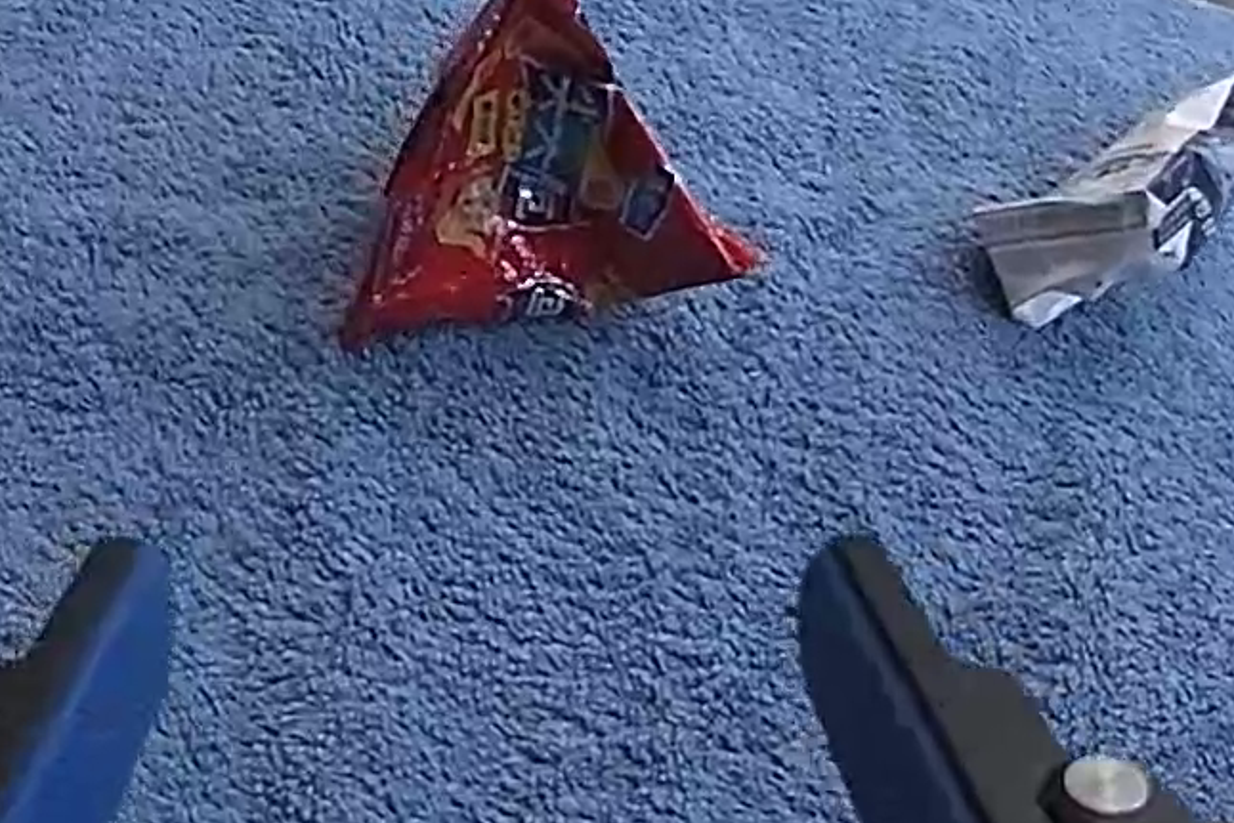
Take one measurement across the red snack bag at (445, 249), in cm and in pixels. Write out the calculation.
Physical span ≈ 7.3 cm
Endpoints: (342, 324), (636, 111)
Span in the image = √((636 − 342)² + (324 − 111)²) = 363 px
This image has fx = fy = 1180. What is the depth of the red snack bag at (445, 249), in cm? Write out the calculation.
Distance = focal length × physical span ÷ span in the image = 1180 × 7.3 ÷ 363 = 23.7 cm
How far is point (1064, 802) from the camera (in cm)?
7.0
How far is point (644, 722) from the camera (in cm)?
19.5
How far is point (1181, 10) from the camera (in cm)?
45.4
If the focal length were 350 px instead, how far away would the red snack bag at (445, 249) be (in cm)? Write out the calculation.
Distance = focal length × physical span ÷ span in the image = 350 × 7.3 ÷ 363 = 7.0 cm
